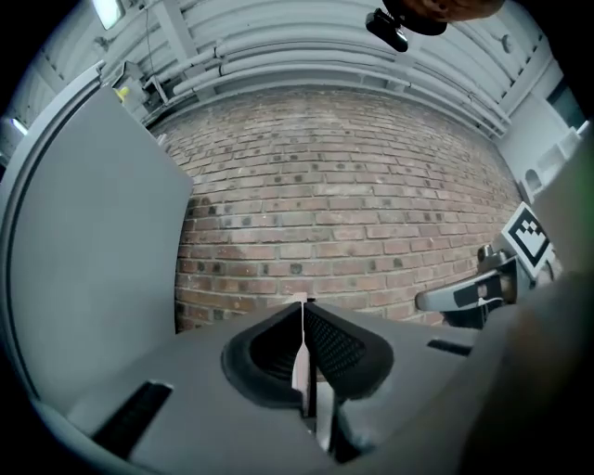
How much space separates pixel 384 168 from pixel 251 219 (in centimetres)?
61.1

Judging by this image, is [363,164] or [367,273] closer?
[367,273]

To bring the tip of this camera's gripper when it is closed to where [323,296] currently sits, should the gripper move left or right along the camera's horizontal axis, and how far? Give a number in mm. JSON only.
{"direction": "right", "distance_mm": 70}

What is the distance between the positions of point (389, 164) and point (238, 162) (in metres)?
0.698

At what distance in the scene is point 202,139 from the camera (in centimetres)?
66.0

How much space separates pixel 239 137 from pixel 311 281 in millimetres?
788

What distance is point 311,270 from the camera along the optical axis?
44.7 cm

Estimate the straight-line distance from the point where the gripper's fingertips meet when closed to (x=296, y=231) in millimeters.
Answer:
379

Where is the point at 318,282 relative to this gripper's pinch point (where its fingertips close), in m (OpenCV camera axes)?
(0.056, 0.099, 0.327)

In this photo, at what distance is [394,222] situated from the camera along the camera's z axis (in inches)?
18.65

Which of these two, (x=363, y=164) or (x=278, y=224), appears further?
(x=363, y=164)

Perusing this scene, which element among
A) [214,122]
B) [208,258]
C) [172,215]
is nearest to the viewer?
[172,215]

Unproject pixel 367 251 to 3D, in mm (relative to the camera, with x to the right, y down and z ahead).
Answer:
(234, 56, 453)

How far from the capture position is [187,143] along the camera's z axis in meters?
0.668

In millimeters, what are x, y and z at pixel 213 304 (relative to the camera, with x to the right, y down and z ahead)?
(-309, 249, 427)

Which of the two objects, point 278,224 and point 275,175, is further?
point 275,175

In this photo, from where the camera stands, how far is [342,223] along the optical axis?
1.583 ft

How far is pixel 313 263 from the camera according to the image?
0.452m

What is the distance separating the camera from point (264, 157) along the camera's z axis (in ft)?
1.897

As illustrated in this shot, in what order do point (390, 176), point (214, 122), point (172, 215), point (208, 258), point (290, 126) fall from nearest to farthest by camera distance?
point (172, 215) → point (208, 258) → point (390, 176) → point (290, 126) → point (214, 122)

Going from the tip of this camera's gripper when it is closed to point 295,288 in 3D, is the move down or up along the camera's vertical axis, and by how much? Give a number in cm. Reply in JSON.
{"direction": "down", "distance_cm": 11.6}

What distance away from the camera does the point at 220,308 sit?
42.4 cm

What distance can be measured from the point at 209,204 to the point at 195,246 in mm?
184

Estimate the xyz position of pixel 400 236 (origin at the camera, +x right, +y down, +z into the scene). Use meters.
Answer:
(0.380, 0.002, 0.459)

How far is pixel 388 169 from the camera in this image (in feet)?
1.760

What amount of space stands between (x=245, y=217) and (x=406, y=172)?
74.7cm
